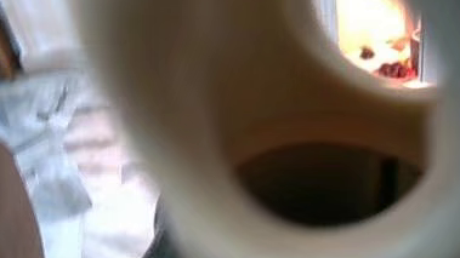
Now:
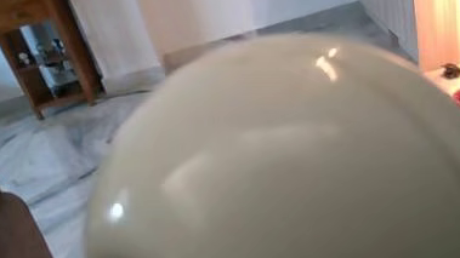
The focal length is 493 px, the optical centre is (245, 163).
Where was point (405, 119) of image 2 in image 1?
out of view
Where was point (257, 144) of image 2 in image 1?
out of view
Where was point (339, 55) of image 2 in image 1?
out of view
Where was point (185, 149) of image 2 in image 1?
out of view
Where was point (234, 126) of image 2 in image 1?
out of view
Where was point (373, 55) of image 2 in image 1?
out of view
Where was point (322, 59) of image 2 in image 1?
out of view
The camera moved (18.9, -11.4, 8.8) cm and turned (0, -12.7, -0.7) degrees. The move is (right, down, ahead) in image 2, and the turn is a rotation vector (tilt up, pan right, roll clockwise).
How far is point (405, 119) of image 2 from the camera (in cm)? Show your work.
Same point in image 1: out of view, so can't triangulate
Depth by eye ≈ 5.8 cm
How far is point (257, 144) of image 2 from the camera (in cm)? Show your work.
Same point in image 1: out of view, so can't triangulate
Depth by eye ≈ 5.5 cm
